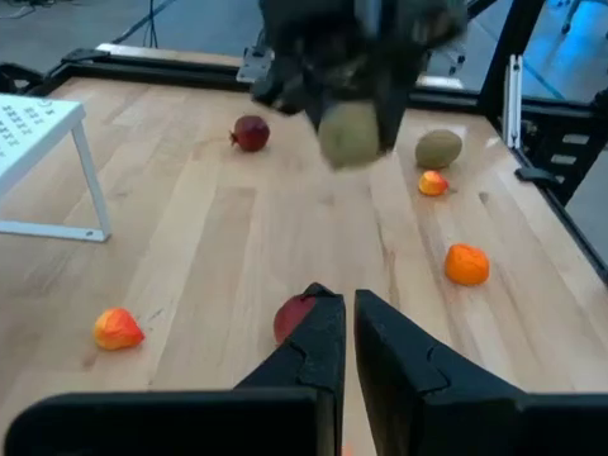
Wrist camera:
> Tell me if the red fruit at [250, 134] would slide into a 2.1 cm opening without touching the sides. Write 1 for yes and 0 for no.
0
